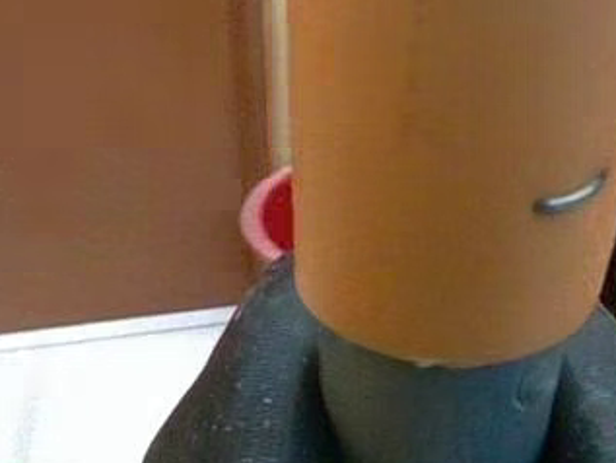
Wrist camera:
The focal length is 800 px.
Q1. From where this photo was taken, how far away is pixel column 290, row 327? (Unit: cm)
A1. The depth is 7.1 cm.

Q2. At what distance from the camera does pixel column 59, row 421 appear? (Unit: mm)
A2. Maybe 1038 mm.

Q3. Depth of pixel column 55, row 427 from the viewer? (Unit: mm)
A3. Its depth is about 1029 mm.

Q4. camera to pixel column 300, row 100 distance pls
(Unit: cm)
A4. Roughly 5.9 cm.

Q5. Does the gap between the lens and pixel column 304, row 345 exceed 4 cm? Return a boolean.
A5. true

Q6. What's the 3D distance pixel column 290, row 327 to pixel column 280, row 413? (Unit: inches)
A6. Somewhere around 0.3 in.

